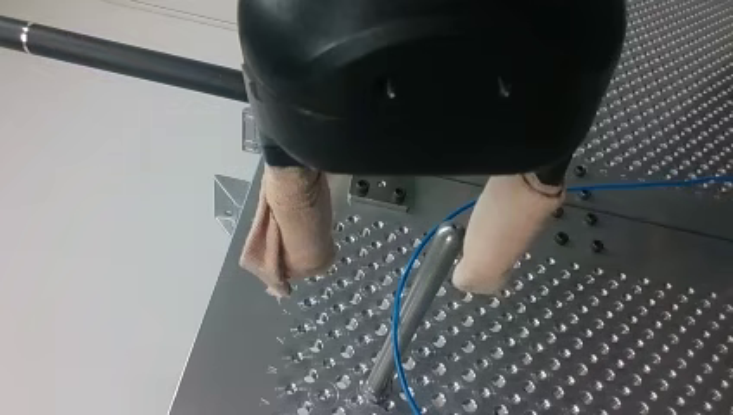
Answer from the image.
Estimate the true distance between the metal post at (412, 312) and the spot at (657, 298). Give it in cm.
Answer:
27 centimetres
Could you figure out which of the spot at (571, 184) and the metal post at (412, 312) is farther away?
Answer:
the spot at (571, 184)
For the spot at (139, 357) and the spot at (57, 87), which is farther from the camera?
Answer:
the spot at (57, 87)
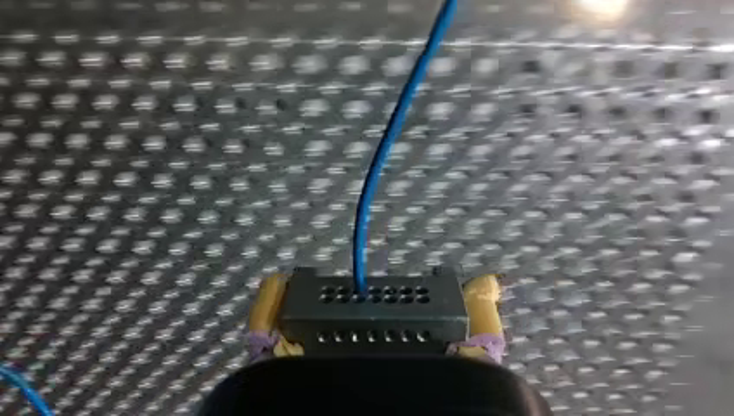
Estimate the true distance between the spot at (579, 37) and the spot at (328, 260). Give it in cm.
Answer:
16 centimetres
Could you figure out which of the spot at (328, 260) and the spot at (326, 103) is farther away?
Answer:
the spot at (328, 260)
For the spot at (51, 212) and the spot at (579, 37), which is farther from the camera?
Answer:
the spot at (51, 212)
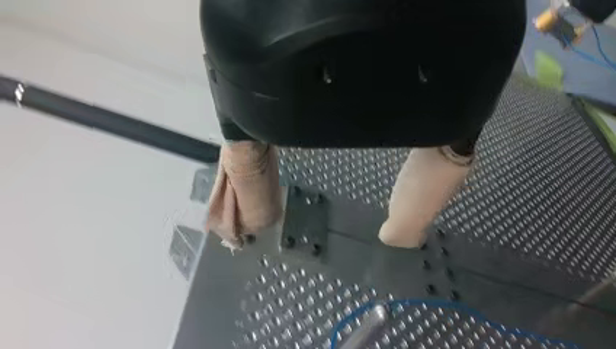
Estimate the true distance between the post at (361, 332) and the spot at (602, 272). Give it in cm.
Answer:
54 centimetres
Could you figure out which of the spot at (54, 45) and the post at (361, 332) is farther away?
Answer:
the spot at (54, 45)
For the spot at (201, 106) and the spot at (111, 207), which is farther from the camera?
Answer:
the spot at (201, 106)
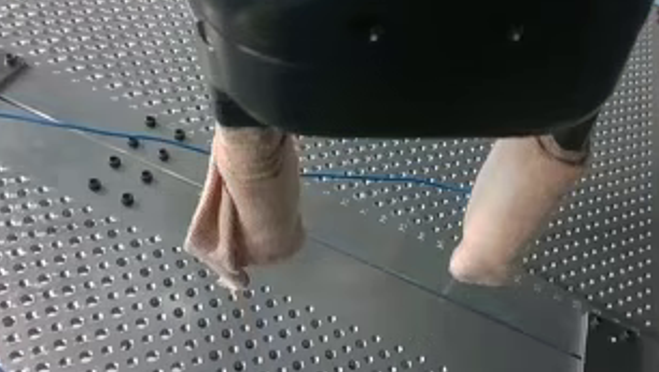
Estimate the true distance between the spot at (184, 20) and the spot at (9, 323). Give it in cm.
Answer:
39 centimetres
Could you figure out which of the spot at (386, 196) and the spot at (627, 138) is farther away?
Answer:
the spot at (627, 138)
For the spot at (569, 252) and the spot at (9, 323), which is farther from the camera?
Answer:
the spot at (569, 252)
